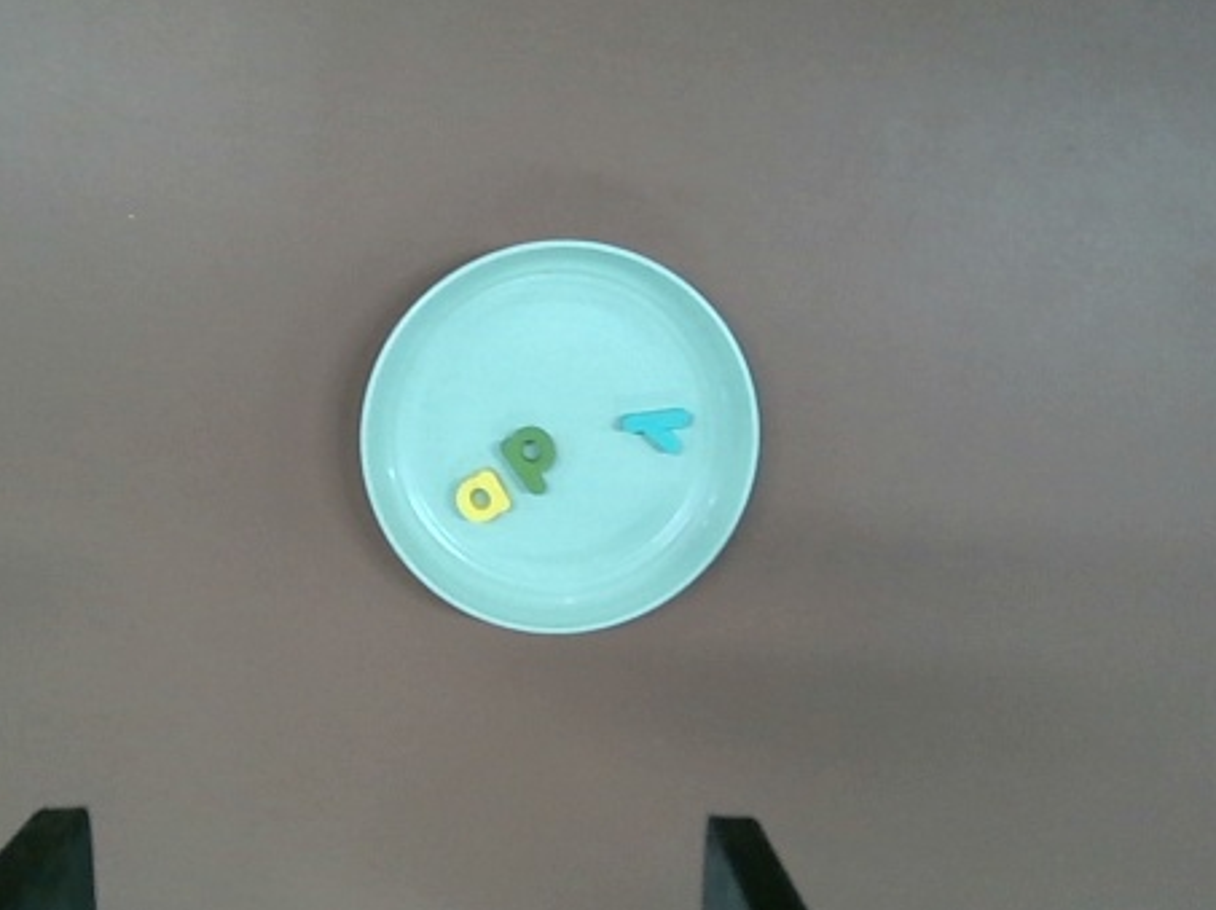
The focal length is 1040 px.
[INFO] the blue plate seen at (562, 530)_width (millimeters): 198
